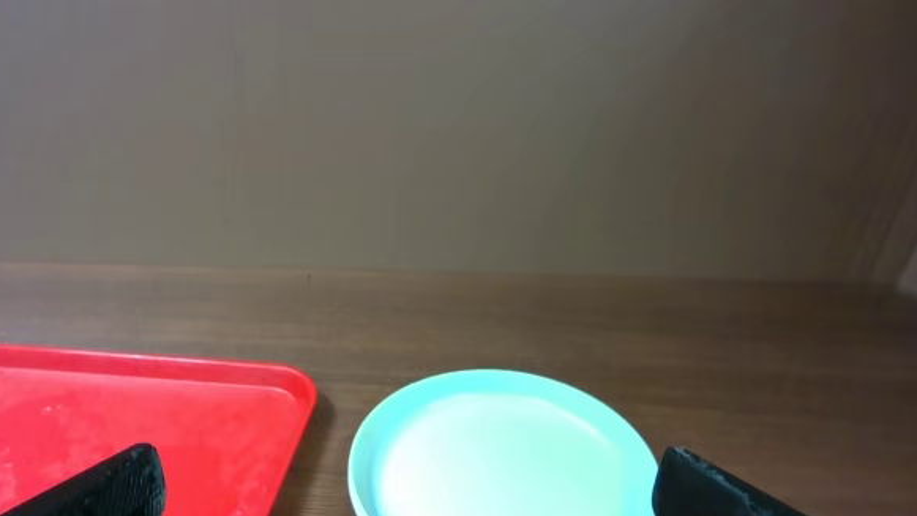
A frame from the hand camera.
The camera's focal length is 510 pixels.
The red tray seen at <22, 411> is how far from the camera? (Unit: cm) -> 38.7 centimetres.
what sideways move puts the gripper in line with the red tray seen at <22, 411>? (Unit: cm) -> 29.6 centimetres to the left.
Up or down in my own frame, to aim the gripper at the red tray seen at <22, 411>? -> Down.
